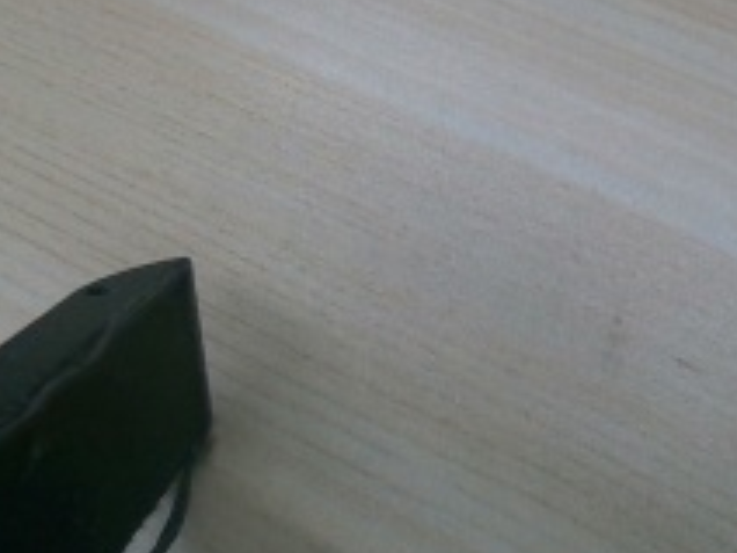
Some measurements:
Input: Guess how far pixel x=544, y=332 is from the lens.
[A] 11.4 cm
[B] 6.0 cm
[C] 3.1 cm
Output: A
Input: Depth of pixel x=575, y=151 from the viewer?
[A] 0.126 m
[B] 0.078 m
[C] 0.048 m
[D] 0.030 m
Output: A
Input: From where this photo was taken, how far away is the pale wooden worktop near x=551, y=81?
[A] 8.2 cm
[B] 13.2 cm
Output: B
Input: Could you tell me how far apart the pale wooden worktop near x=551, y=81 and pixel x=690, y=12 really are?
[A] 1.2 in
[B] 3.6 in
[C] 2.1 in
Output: A
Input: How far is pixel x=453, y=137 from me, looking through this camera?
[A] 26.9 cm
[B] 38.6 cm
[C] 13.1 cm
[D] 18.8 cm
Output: C
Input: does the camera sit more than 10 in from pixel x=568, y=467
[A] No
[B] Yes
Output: A
